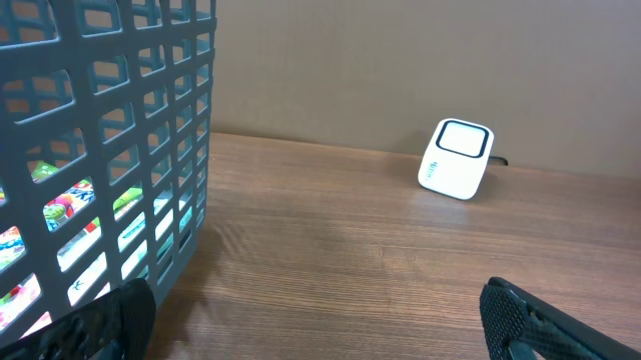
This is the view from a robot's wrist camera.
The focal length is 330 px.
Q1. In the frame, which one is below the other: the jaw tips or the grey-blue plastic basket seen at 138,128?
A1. the jaw tips

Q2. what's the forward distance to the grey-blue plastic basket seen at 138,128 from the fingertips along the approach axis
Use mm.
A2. 97 mm

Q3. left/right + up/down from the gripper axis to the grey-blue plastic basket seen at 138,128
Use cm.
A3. left by 9.7 cm / up by 2.1 cm

